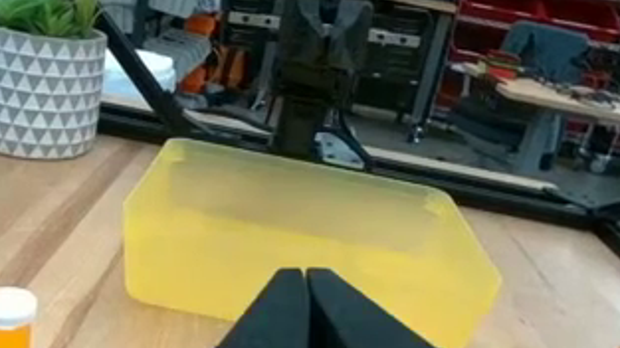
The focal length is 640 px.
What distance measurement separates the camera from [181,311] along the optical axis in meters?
0.426

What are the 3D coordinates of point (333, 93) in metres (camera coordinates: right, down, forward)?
(0.024, -0.089, 0.722)

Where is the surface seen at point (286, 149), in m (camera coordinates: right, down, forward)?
(-0.030, -0.029, 0.751)

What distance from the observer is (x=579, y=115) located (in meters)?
2.481

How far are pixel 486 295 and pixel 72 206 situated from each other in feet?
1.121

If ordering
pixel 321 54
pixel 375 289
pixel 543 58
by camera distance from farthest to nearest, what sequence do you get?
pixel 543 58 > pixel 321 54 > pixel 375 289

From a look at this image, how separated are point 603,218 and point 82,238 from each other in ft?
1.944

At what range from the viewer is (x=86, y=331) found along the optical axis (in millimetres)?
380

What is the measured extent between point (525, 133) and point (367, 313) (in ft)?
10.138

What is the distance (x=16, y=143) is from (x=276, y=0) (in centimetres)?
28.8

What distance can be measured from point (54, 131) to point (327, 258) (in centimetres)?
34.8

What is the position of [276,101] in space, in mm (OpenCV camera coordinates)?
(-41, -83, 745)

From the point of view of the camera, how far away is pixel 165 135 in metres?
0.742

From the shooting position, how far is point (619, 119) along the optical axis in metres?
2.487

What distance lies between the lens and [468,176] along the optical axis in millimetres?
822

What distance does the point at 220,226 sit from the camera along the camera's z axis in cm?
56.4

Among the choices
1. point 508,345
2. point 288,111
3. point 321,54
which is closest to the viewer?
point 508,345

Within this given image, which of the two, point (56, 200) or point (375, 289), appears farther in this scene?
point (56, 200)

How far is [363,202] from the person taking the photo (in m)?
0.576

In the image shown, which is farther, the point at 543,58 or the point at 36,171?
the point at 543,58

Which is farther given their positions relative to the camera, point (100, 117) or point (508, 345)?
point (100, 117)

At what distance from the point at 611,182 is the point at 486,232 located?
13.653 ft

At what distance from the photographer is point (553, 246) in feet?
2.349
